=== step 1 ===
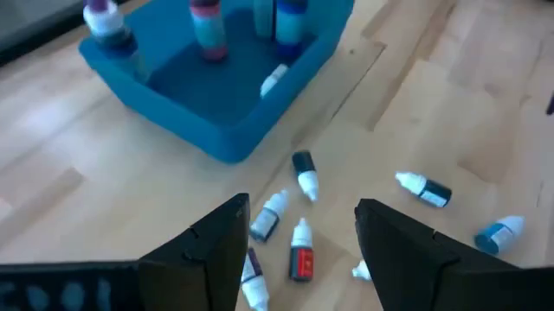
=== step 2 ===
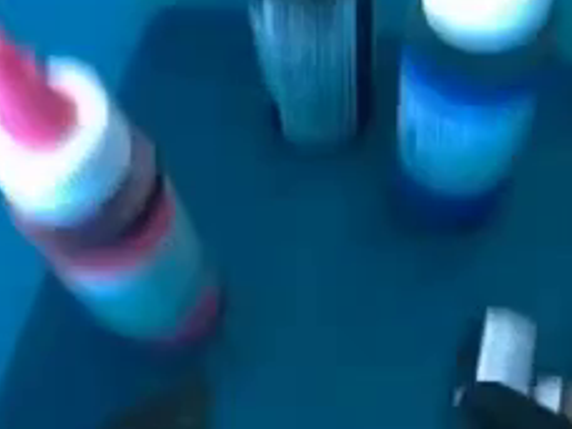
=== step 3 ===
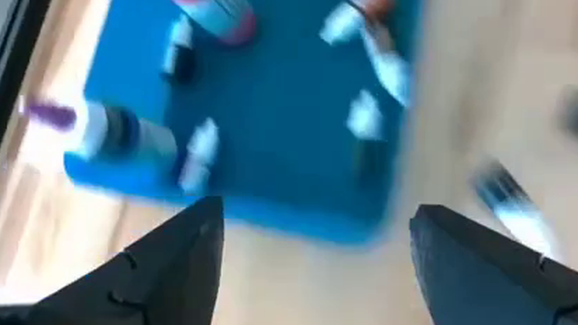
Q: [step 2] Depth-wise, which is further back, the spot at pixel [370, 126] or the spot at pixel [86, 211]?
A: The spot at pixel [370, 126], I'd say.
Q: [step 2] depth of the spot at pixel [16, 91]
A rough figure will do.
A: Maybe 17 cm.
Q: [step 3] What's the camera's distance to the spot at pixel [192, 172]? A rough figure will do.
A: Estimated at 31 cm.
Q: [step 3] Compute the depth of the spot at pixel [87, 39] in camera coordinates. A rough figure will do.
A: It's about 39 cm away.
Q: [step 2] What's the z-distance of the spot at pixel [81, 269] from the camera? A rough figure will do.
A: Depth: 20 cm.
